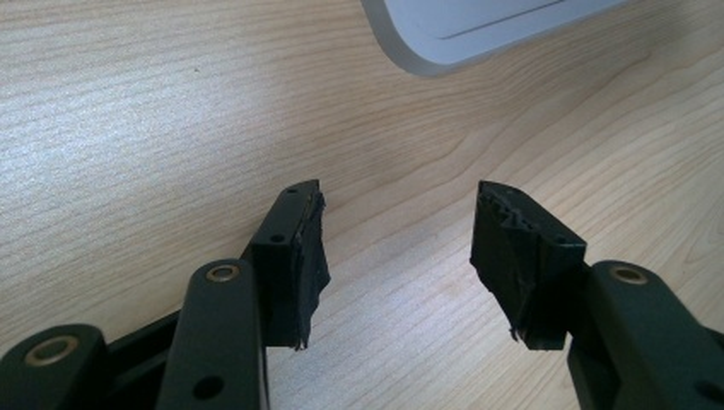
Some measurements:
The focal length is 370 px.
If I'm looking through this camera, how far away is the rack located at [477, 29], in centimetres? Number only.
14.4

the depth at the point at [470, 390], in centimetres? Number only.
15.3

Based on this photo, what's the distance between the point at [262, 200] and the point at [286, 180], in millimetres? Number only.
10

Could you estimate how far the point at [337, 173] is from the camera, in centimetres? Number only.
12.9

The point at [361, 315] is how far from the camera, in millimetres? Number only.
132

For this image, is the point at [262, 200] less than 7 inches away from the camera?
yep

